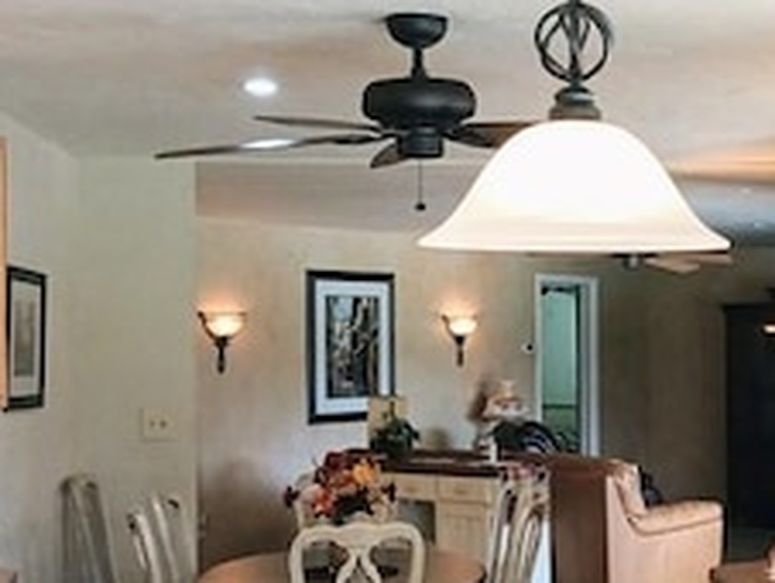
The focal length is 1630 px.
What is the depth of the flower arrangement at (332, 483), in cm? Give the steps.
Edges: (285, 497), (393, 497)
Physical size ≈ 38.0 cm
Size in the image = 393 − 285 = 108 px
Distance from the camera = focal length × physical size / size in the image = 1630 × 38.0 / 108 = 573.5 cm
